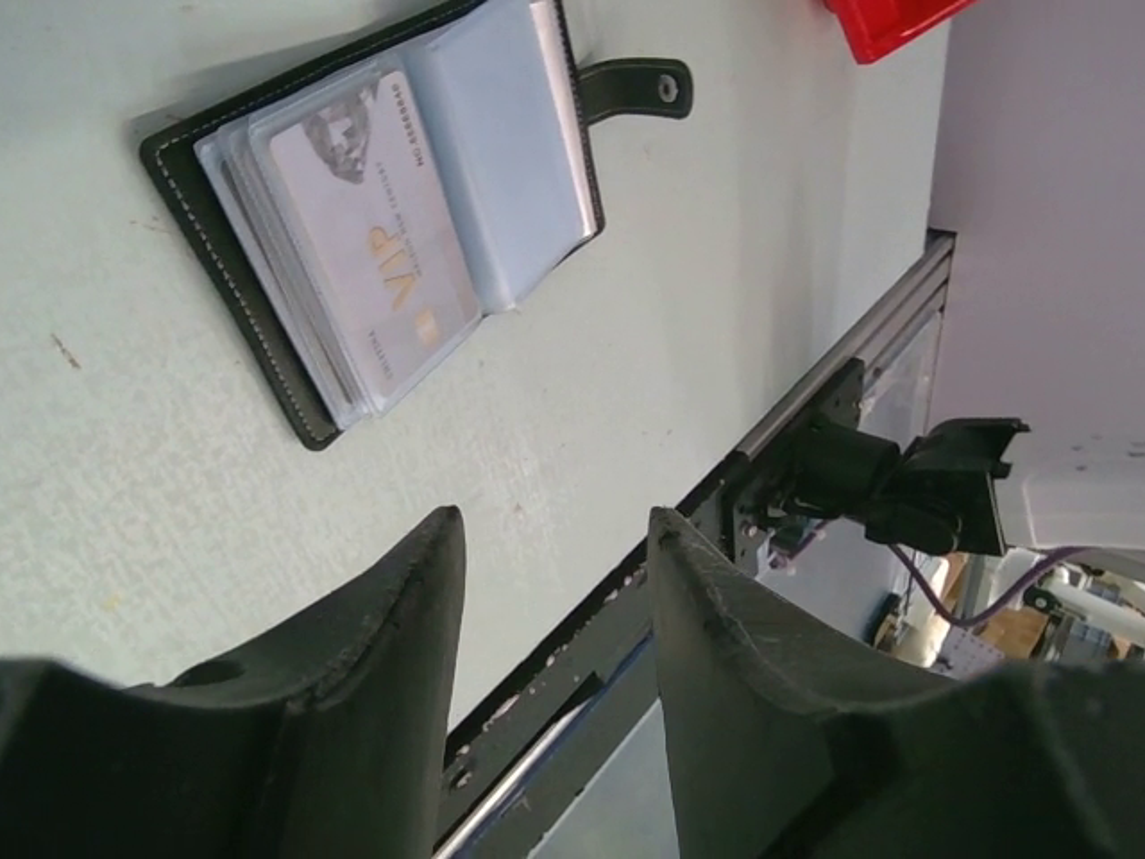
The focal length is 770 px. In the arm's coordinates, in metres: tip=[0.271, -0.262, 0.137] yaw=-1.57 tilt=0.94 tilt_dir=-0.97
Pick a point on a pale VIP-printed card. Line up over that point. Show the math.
Pale VIP-printed card: at (349, 156)
Spot straight below the gripper: (232, 381)
Offset right in the image ~ 0.036 m
Offset up in the image ~ 0.062 m
Image right, in the arm's axes = (cos(yaw), sin(yaw)) = (cos(-1.57), sin(-1.57)) = (0.001, -1.000)
Image up, in the arm's axes = (-sin(yaw), cos(yaw)) = (1.000, 0.001)
Move = offset right * image right + offset up * image up = 0.036 * (0.001, -1.000) + 0.062 * (1.000, 0.001) = (0.062, -0.036) m
Goal = tip + move = (0.271, -0.262) + (0.062, -0.036) = (0.333, -0.298) m
Length of the move = sqrt(0.062**2 + (-0.036)**2) = 0.072 m
Already lined up (within 0.02 m)? 0.072 >= 0.02, so no
